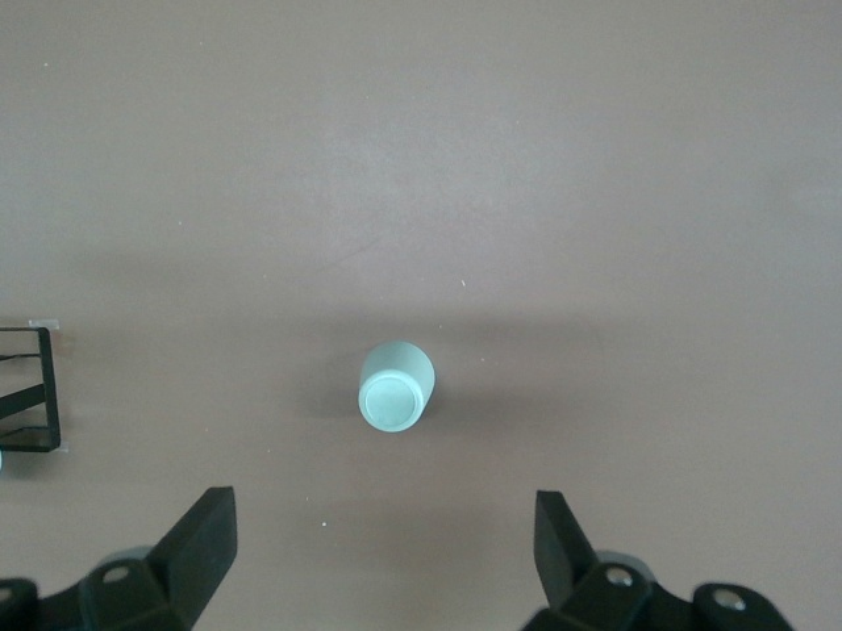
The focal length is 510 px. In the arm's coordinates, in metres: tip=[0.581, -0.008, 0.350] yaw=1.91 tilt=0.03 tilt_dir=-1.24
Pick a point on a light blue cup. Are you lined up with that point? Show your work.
Light blue cup: pixel (399, 375)
Going straight down, the gripper lands at: (420, 336)
Gap right in the image ~ -0.016 m
Gap up in the image ~ -0.020 m
Image right, in the arm's axes = (cos(yaw), sin(yaw)) = (cos(1.91), sin(1.91)) = (-0.333, 0.943)
Image up, in the arm's axes = (-sin(yaw), cos(yaw)) = (-0.943, -0.333)
Move = gap right * image right + gap up * image up = -0.016 * (-0.333, 0.943) + (-0.020) * (-0.943, -0.333) = (0.024, -0.008) m
New position = tip + move = (0.581, -0.008) + (0.024, -0.008) = (0.605, -0.016) m
Distance to move = sqrt(0.024**2 + (-0.008)**2) = 0.025 m
Lined up (within 0.02 m)? 0.025 >= 0.02, so no
